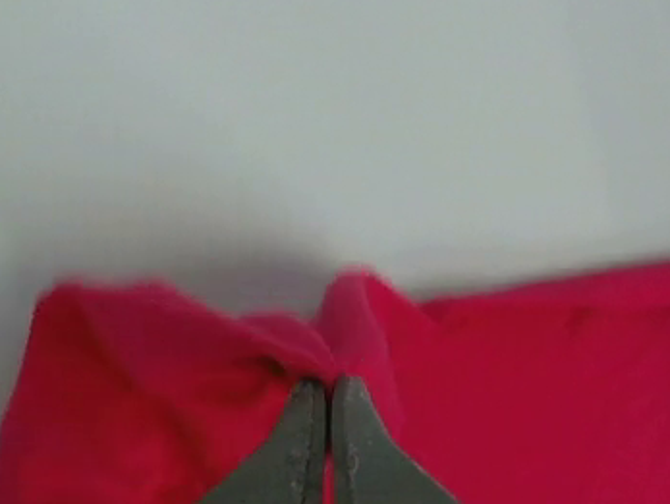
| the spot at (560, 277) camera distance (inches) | 15.7 |
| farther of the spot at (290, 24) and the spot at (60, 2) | spot at (290, 24) |
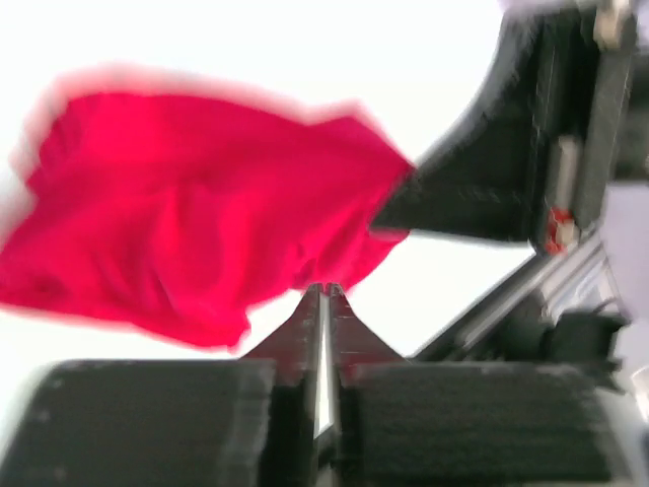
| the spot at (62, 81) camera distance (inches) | 13.0 |
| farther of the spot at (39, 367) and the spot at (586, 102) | spot at (39, 367) |
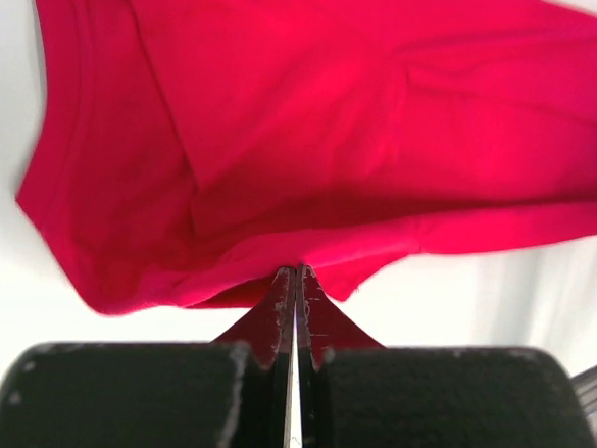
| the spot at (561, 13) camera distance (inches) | 14.1 |
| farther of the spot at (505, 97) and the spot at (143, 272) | spot at (505, 97) |
